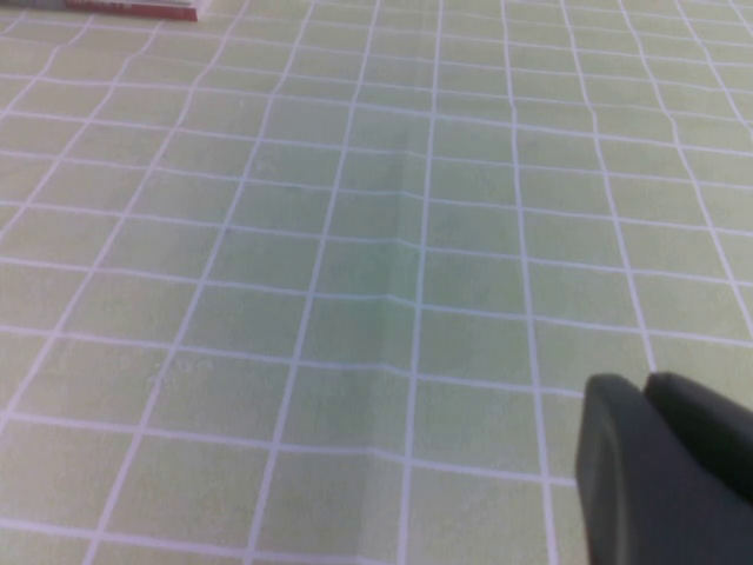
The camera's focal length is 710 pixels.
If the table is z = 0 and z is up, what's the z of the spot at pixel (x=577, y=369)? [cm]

0.0 cm

